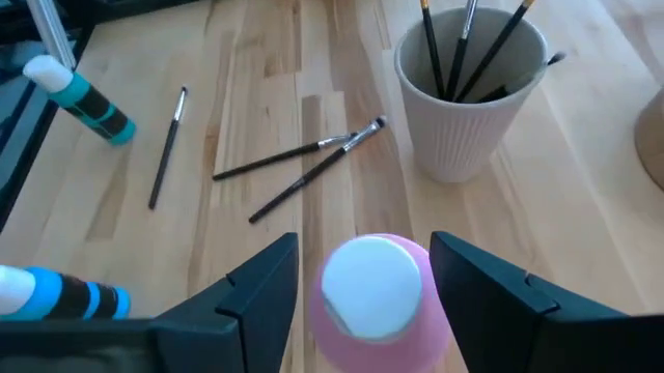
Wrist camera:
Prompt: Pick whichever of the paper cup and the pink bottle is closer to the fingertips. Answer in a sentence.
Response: Relative to the fingertips, the closer of the paper cup and the pink bottle is the pink bottle.

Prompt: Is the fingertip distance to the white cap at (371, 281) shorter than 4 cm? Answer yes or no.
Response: yes

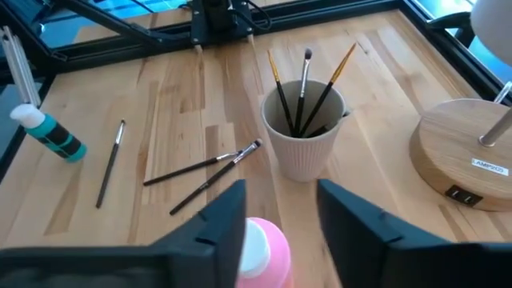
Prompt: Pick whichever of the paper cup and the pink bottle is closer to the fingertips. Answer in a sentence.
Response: Relative to the fingertips, the closer of the paper cup and the pink bottle is the pink bottle.

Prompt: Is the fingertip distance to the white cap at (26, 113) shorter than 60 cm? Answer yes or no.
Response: yes

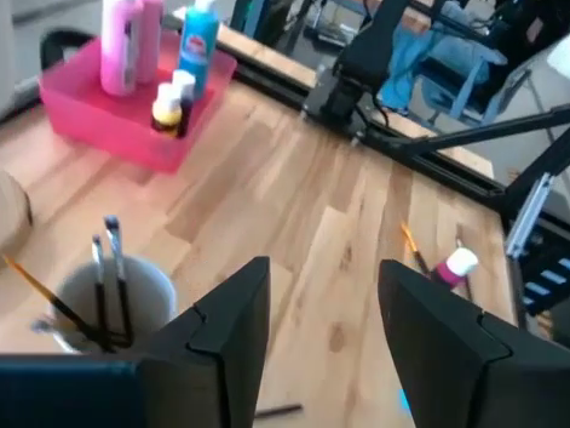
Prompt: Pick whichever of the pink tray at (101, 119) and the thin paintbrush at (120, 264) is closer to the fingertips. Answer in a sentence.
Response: Relative to the fingertips, the closer of the pink tray and the thin paintbrush at (120, 264) is the thin paintbrush.

